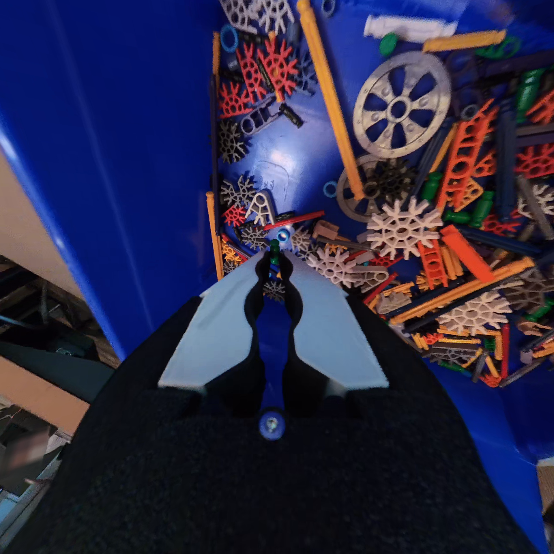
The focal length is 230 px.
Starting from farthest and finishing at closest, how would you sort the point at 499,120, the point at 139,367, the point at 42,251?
1. the point at 42,251
2. the point at 499,120
3. the point at 139,367

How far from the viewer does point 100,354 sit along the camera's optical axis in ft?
5.167

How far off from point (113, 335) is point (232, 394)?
4.24 inches

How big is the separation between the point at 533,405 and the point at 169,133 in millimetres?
288

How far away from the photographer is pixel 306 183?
0.473 feet

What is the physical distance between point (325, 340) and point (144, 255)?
0.113 meters

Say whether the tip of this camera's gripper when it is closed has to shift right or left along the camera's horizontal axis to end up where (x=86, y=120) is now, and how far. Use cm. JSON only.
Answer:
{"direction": "left", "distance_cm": 6.7}

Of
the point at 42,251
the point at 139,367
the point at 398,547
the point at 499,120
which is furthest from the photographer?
the point at 42,251

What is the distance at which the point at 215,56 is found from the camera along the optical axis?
11.7 cm

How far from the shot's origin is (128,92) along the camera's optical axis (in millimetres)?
90

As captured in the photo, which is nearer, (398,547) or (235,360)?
(398,547)

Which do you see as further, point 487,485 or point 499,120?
point 499,120

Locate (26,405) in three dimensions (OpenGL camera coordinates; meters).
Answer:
(-0.298, -0.153, -0.276)

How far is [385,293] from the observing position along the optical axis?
16.4cm

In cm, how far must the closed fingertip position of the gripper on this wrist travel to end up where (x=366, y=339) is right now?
8.8

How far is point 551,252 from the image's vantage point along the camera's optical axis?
11.4 cm

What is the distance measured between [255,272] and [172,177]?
7.2 cm

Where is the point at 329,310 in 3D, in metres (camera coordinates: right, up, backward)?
(0.020, -0.013, -0.088)

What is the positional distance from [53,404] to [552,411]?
0.481 meters

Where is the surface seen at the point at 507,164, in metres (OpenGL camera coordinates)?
(0.102, 0.050, -0.103)

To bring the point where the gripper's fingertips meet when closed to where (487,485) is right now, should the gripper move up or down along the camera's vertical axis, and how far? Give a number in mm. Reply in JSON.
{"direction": "down", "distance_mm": 57}

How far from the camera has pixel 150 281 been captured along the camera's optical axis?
0.481 feet

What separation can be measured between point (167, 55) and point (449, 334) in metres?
0.238

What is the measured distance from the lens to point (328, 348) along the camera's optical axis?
0.240 feet

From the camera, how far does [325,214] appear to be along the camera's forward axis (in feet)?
0.499

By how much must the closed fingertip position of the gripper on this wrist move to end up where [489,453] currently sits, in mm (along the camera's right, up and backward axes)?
(147, -137, -9)
